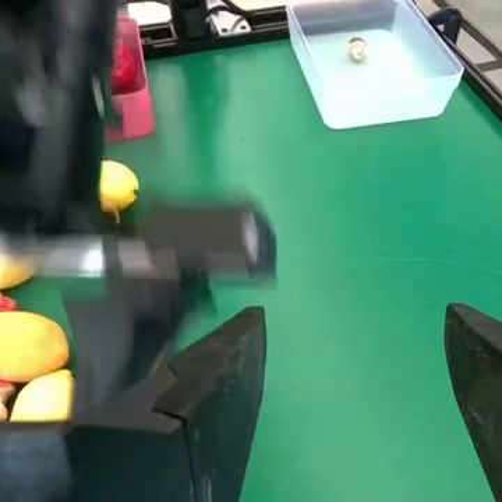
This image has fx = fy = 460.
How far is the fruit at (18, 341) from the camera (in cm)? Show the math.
Actual size ~ 5.7 cm
Opposite edges: (18, 311), (18, 381)
Size in pixels = 381 - 311 = 70 px
Distance from the camera = focal length * actual size / size in pixels = 460 * 5.7 / 70 = 37.5 cm
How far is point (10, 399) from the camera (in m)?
0.383
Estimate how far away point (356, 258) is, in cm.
49.1
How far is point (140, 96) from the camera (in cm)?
54.0
